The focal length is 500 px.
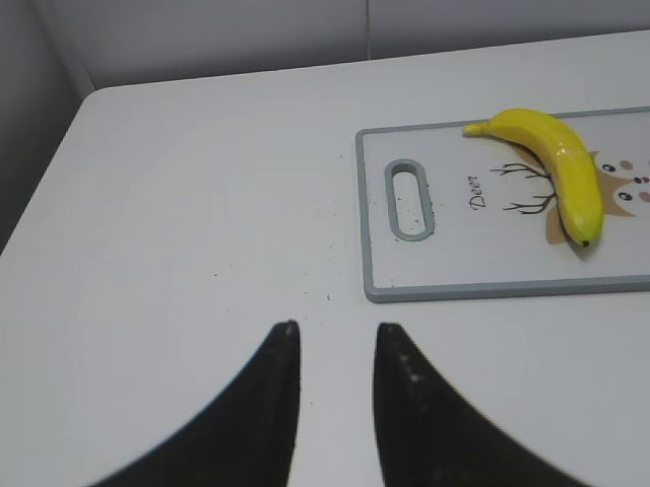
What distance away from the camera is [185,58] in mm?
696

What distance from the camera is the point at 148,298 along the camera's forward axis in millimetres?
430

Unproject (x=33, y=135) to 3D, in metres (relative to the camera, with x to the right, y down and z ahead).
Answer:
(-0.377, -0.116, 0.652)

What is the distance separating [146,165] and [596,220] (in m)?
0.442

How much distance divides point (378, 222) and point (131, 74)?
46.5cm

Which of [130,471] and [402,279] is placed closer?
[130,471]

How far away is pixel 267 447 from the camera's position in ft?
0.250

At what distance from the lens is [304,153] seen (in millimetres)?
539

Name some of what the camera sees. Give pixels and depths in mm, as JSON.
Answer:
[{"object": "board", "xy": [457, 269], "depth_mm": 411}]

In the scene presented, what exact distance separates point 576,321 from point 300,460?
8.85 inches

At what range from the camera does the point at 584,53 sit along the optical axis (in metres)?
0.613

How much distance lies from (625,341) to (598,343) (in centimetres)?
1.9

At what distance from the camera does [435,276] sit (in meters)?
0.409

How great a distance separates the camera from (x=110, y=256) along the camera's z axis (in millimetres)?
468

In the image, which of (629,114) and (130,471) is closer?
(130,471)

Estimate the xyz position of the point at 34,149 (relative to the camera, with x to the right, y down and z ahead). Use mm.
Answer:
(-377, -98, 654)

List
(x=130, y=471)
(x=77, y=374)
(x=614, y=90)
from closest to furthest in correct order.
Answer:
(x=130, y=471) < (x=77, y=374) < (x=614, y=90)

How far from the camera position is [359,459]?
0.326m
